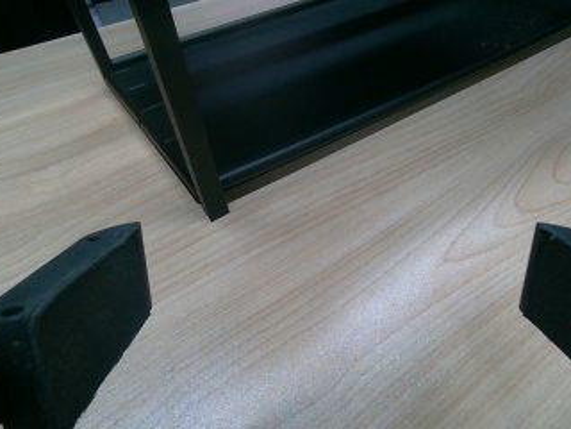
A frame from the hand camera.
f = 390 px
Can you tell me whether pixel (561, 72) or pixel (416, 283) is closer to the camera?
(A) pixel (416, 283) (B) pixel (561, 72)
A
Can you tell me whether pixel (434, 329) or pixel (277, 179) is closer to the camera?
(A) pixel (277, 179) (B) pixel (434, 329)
B
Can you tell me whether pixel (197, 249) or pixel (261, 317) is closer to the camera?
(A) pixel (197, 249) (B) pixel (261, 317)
B
